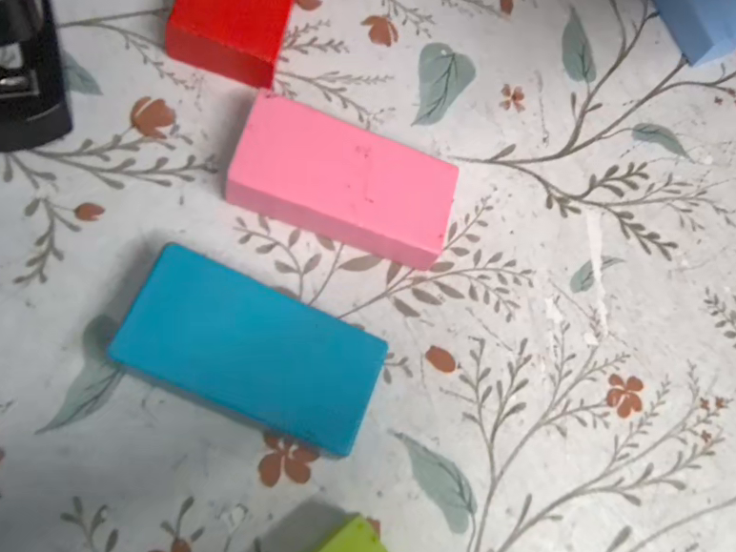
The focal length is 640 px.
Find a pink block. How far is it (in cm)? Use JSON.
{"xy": [315, 173], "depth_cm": 17.4}
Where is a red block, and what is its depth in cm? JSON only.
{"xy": [226, 30], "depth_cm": 17.7}
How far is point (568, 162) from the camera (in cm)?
22.6
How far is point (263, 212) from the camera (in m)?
0.177
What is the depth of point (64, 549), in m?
0.141
